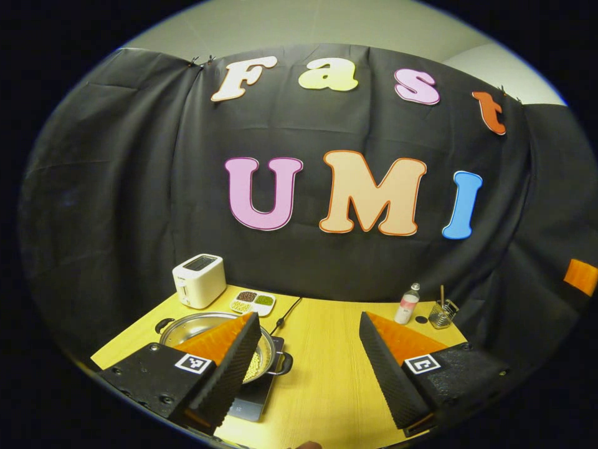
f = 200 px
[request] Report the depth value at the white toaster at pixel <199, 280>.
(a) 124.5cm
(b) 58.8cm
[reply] (b) 58.8cm
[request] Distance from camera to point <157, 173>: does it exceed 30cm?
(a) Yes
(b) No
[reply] (a) Yes
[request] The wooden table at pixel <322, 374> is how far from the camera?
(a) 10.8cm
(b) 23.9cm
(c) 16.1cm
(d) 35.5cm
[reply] (d) 35.5cm
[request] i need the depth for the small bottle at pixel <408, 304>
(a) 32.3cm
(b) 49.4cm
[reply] (b) 49.4cm
